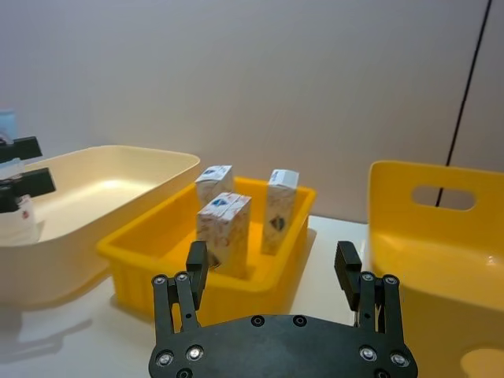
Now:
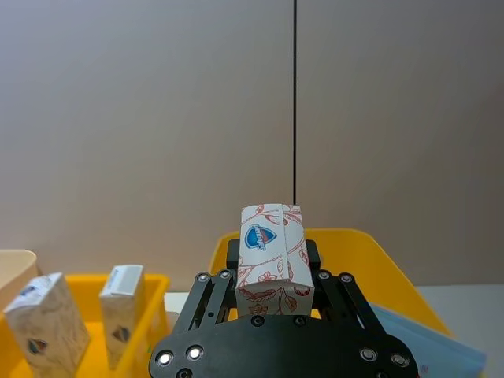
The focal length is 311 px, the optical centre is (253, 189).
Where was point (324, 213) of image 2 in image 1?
[488, 157]
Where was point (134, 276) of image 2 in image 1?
[293, 177]
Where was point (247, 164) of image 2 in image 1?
[411, 93]
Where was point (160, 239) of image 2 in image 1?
[305, 160]
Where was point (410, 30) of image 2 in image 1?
out of view
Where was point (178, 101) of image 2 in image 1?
[352, 23]
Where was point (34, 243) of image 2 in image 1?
[198, 150]
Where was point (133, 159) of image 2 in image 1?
[297, 80]
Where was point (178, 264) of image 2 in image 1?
[317, 188]
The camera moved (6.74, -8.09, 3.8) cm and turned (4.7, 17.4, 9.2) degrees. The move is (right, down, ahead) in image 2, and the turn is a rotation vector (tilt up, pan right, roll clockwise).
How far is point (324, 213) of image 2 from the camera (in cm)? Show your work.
Match in image 1: (488, 157)
Lens distortion: small
With the camera's turn undone = (488, 157) rotated by (-4.7, -17.4, -9.2) degrees = (359, 161)
Shift in y = 161 - 213 = -52 px
Pixels from centre = 161 - 189 = -28 px
Depth = (focal length × move down - pixels from centre × move ahead) / shift = (311 × (-8.09) - (-28) × 3.8) / (-52) = (-2515.99 - (-106.4)) / (-52) = -2409.59 / (-52) = 46.3 cm
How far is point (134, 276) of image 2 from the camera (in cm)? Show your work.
Match in image 1: (293, 177)
Lens distortion: small
With the camera's turn undone = (293, 177) rotated by (-4.7, -17.4, -9.2) degrees = (198, 204)
Shift in y = 204 - 276 = -72 px
Pixels from centre = 204 - 189 = 15 px
Depth = (focal length × move down - pixels from centre × move ahead) / shift = (311 × (-8.09) - 15 × 3.8) / (-72) = (-2515.99 - 57) / (-72) = -2572.99 / (-72) = 35.7 cm
